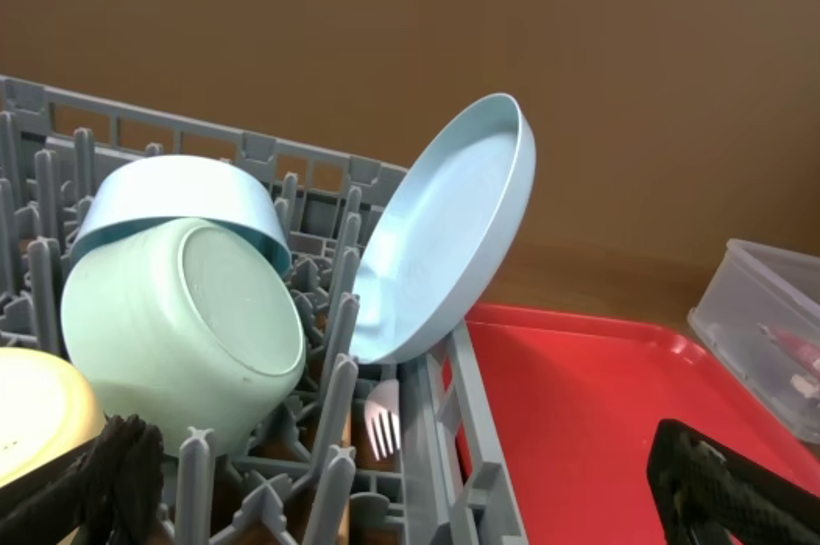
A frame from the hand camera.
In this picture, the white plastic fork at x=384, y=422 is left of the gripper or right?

left

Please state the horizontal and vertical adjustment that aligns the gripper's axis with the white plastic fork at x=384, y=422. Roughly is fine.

left: 0.01 m, down: 0.14 m

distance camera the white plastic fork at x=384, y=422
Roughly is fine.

0.29 m

